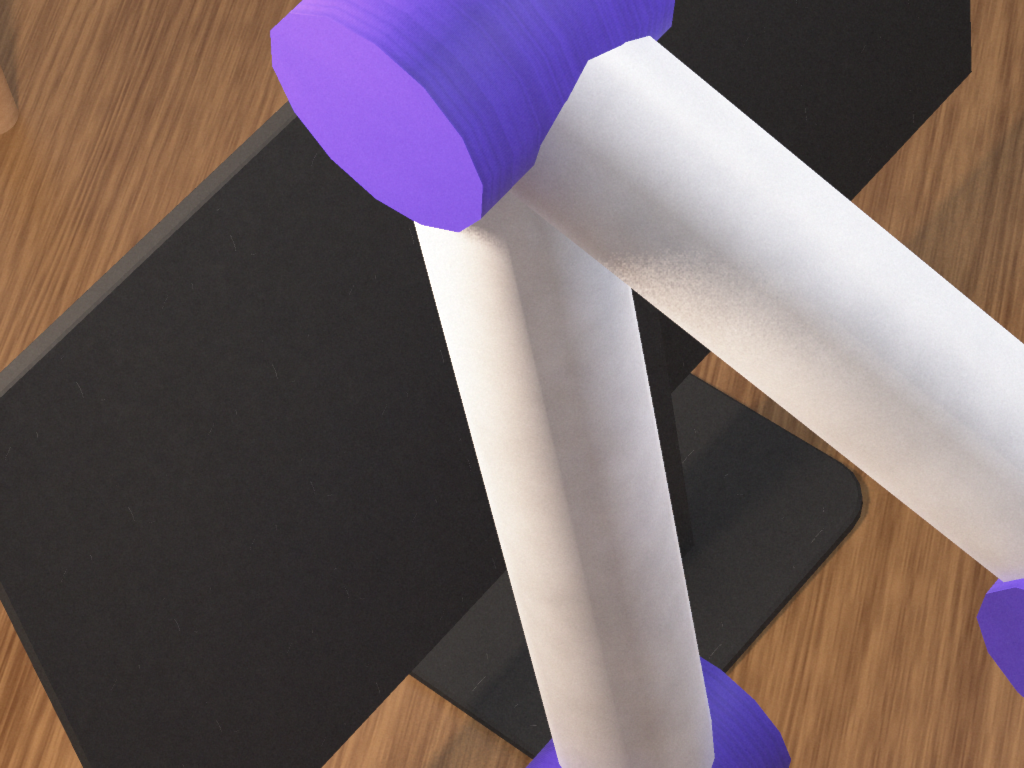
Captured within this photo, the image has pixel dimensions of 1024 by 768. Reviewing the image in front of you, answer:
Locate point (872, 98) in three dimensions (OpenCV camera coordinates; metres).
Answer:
(0.176, -0.139, 1.545)

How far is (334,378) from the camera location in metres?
1.278

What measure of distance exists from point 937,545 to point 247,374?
46.7 centimetres

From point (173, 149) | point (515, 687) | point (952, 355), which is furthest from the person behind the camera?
point (173, 149)

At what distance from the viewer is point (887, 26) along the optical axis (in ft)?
4.986

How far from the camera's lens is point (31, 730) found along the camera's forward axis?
1.569m

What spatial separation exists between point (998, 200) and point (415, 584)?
1.456ft

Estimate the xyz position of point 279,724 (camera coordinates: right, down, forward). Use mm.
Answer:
(-102, 149, 1382)

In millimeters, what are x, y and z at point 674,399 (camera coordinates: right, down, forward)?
(83, 8, 1624)

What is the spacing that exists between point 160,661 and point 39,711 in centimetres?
31.5

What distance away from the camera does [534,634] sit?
115.6cm

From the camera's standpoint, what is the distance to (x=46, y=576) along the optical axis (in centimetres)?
118.5

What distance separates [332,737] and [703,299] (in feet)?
1.781

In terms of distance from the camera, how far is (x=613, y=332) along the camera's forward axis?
1.014 metres

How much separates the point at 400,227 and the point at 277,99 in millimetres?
548

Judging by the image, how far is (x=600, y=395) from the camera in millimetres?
1030

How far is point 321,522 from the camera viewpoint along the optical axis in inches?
52.21

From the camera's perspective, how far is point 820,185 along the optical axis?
0.946 metres

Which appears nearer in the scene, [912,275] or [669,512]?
[912,275]

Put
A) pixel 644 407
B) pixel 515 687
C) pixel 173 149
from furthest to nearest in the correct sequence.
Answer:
pixel 173 149
pixel 515 687
pixel 644 407

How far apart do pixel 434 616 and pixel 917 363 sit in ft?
1.764

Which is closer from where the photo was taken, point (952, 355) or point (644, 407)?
point (952, 355)

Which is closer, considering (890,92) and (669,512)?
(669,512)
